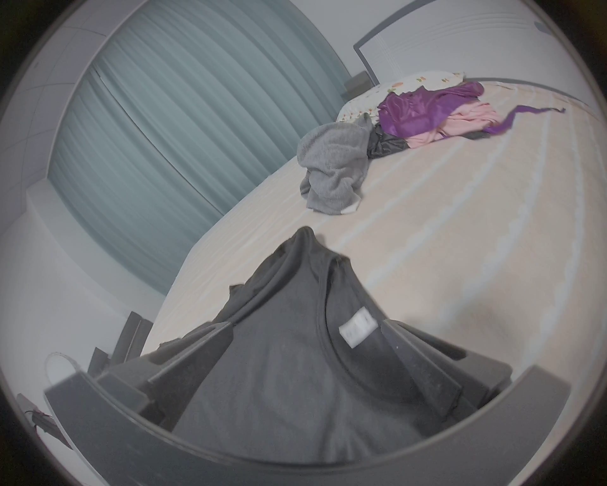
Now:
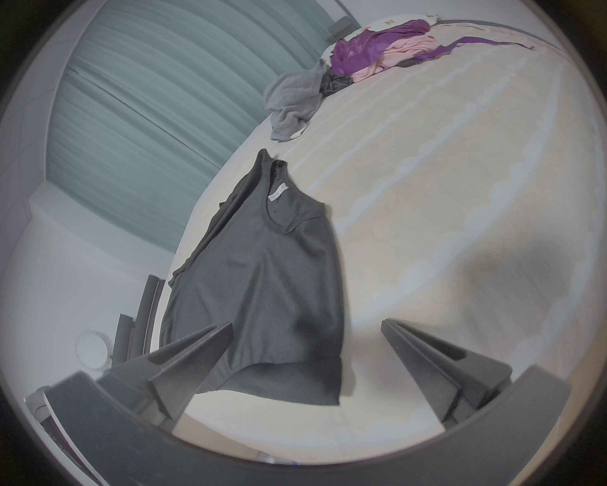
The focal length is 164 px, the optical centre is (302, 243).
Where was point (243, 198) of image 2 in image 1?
[273, 296]
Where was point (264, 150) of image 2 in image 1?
[308, 229]
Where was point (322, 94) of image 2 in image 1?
[368, 156]
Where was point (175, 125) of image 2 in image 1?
[182, 160]
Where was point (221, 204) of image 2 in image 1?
[233, 288]
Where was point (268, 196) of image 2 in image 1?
[332, 320]
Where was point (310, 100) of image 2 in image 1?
[358, 162]
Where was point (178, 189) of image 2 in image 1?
[175, 227]
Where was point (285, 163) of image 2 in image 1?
[347, 260]
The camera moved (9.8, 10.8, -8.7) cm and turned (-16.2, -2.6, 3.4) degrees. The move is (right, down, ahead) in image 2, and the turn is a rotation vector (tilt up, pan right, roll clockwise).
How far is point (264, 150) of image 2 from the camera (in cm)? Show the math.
In image 1: (308, 229)
Lens distortion: too large to triangulate
Depth by eye ~ 30.9 cm
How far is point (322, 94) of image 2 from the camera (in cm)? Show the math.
In image 1: (368, 156)
Lens distortion: too large to triangulate
Depth by eye ~ 35.0 cm
